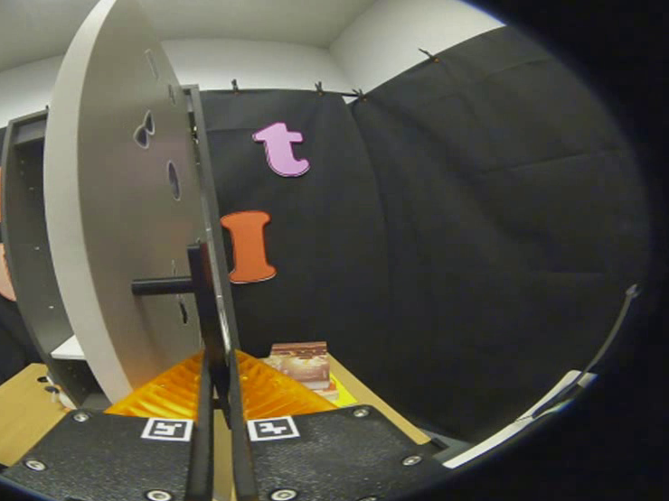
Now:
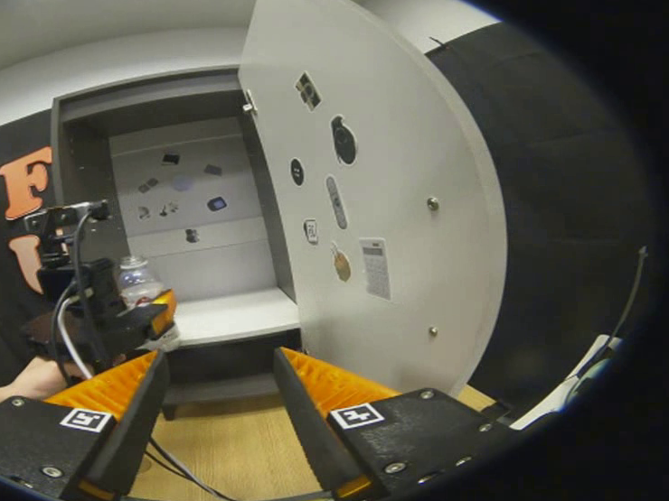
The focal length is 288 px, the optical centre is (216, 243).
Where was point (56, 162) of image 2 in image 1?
[4, 183]
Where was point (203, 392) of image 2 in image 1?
hidden
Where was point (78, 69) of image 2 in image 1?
hidden
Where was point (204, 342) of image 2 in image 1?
hidden
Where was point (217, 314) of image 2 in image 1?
hidden
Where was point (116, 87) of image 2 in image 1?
hidden
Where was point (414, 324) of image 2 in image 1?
hidden
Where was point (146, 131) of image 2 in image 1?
hidden
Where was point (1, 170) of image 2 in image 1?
out of view
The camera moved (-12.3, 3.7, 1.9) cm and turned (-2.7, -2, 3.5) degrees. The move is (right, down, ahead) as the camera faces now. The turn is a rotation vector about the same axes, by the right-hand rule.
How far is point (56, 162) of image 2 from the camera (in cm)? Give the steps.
Match in image 1: (4, 183)
Lens distortion: too large to triangulate
Estimated depth ≈ 41.9 cm
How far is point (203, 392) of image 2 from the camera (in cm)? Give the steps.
Match in image 1: hidden, so can't triangulate
Estimated depth ≈ 61.8 cm
